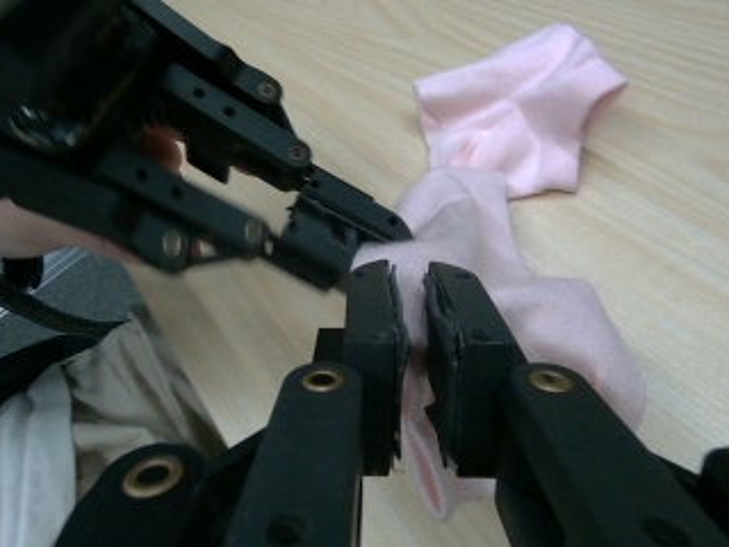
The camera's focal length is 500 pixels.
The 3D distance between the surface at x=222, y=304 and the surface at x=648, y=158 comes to 21.9 centimetres.
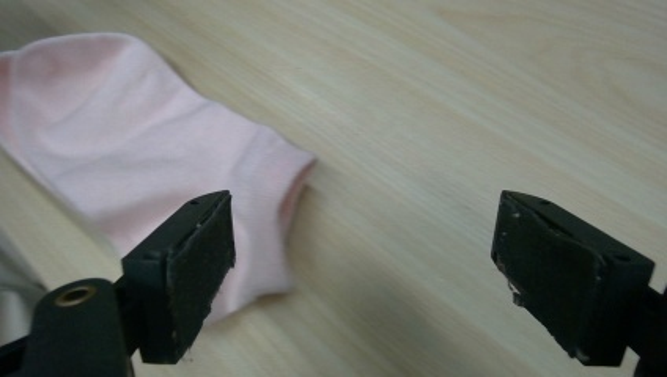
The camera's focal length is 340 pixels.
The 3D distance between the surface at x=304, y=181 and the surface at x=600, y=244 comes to 12.0 centimetres.
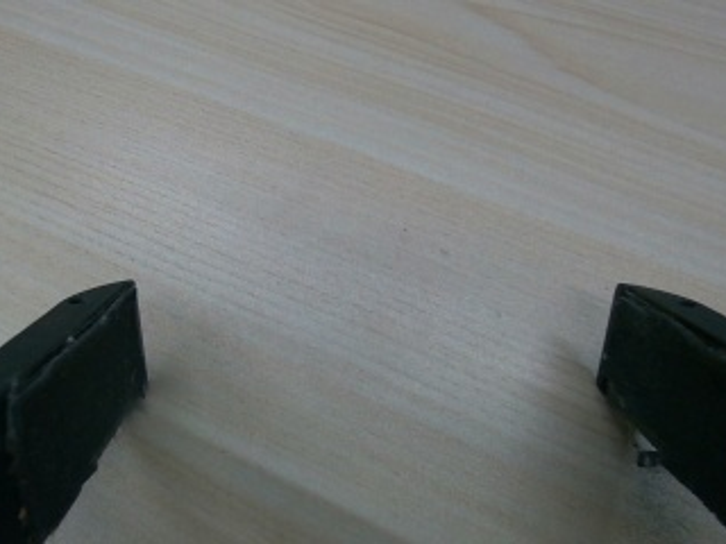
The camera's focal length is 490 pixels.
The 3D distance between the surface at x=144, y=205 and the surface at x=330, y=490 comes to 7.8 centimetres.
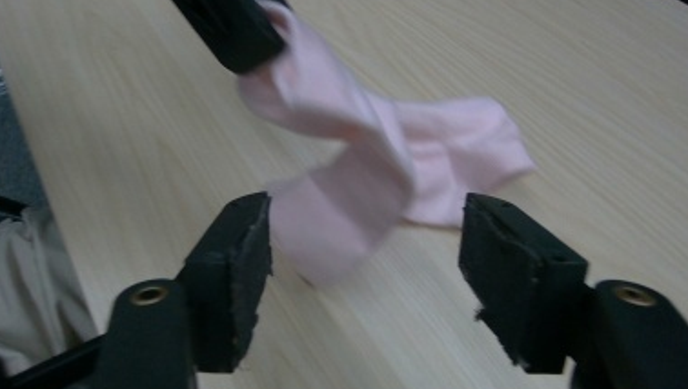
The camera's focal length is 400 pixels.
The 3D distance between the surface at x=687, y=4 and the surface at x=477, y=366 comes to 47.9 centimetres.
